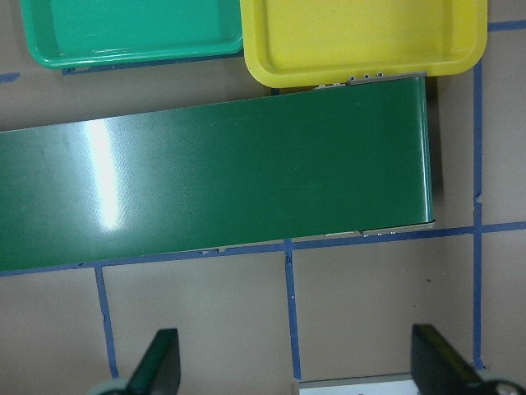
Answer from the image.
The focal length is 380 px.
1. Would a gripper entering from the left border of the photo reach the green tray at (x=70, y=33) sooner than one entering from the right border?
yes
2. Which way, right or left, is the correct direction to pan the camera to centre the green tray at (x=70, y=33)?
left
